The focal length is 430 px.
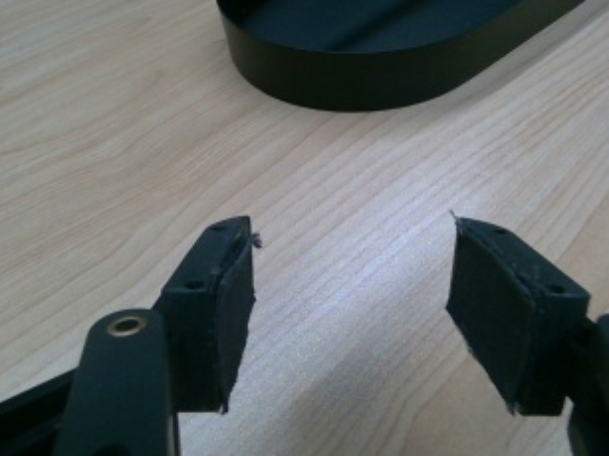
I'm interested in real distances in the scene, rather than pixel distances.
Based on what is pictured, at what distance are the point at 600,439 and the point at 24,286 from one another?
182 mm

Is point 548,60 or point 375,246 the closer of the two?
point 375,246

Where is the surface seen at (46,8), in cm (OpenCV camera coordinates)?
(-18.0, -15.3, 30.0)

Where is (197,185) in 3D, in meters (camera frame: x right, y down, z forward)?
(-0.046, -0.018, 0.186)

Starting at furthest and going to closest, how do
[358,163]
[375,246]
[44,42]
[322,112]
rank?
[44,42] → [322,112] → [358,163] → [375,246]

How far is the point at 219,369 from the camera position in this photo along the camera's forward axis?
0.250 ft

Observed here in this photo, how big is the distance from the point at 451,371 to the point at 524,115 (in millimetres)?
125

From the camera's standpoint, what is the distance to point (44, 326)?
15.4 cm

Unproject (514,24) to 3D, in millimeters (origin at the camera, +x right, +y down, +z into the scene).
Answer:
(102, -99, 206)

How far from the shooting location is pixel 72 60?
0.842ft

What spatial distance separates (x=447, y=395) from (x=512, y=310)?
61 mm

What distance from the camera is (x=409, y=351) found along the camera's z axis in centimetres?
13.4

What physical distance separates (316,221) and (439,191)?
51 millimetres

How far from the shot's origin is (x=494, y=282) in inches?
3.20

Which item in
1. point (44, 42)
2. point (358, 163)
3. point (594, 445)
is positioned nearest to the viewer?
point (594, 445)

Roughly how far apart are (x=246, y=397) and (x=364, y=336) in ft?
0.135

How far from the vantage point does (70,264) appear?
16.9 cm

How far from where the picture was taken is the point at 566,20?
231mm

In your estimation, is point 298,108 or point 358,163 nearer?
point 358,163

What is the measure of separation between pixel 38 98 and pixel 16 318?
13.8cm

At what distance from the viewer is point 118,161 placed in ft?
0.659

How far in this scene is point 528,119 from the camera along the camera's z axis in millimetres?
189

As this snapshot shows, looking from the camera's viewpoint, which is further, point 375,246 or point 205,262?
point 375,246
